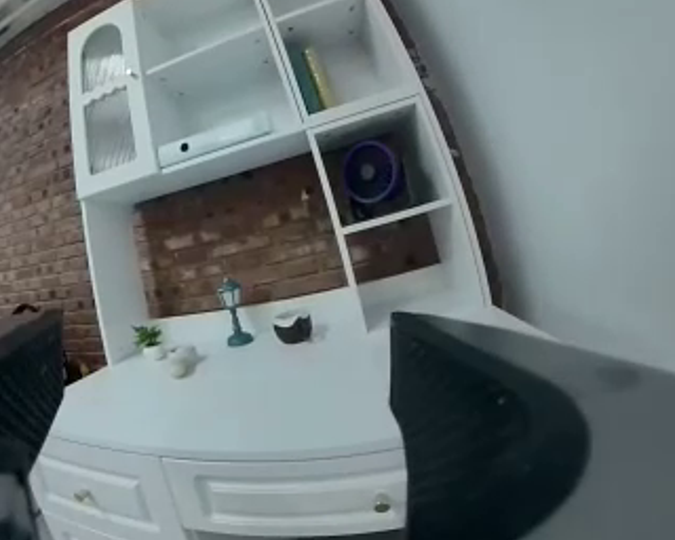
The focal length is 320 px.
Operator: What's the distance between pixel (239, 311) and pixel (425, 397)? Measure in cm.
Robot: I get 99.8 centimeters.
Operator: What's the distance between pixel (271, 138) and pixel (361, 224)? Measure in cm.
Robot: I get 29.8 centimeters.
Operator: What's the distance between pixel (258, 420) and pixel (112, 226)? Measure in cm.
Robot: I get 78.4 centimeters.
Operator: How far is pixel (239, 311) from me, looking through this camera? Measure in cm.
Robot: Close to 102.7 centimeters.
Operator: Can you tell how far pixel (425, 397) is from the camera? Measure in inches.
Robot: 3.5 inches from the camera.
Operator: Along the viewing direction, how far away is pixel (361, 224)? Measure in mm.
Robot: Roughly 735 millimeters.
